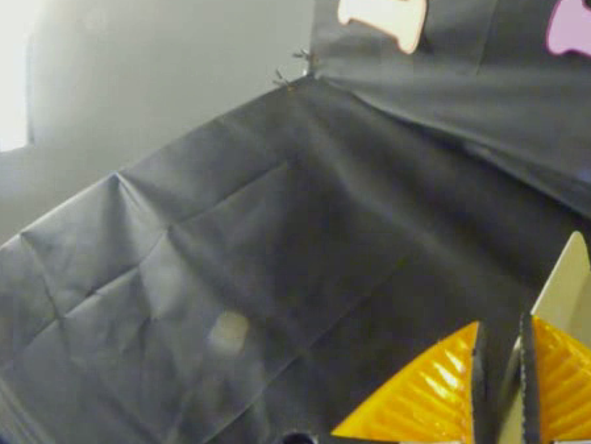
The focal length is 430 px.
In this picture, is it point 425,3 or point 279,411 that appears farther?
point 425,3

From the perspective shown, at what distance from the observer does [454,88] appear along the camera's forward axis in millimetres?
916

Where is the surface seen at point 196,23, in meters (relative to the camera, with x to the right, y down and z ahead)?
(-0.417, -0.726, 1.349)

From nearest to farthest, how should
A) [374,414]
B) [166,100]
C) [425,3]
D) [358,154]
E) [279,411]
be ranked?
1. [374,414]
2. [279,411]
3. [425,3]
4. [358,154]
5. [166,100]

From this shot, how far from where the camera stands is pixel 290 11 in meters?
1.320

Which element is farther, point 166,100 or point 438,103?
point 166,100

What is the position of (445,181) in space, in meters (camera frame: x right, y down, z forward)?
(0.335, -0.104, 0.922)

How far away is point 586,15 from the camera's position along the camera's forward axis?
0.585 metres

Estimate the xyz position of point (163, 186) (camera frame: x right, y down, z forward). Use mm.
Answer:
(-359, -87, 1111)

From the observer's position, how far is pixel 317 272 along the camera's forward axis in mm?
850

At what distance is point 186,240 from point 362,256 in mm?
408

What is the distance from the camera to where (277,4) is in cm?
131.5

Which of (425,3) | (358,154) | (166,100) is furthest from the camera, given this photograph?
(166,100)

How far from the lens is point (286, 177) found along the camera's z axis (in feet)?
3.433

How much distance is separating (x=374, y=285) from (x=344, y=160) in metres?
0.386

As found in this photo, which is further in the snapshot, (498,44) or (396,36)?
(396,36)

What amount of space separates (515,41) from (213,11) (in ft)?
3.436

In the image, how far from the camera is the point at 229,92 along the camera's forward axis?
5.110 ft

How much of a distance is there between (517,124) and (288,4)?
923mm

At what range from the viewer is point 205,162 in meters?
1.139

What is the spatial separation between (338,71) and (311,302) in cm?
75.5

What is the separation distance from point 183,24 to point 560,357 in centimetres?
154.7

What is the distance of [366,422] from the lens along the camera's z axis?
0.092 meters
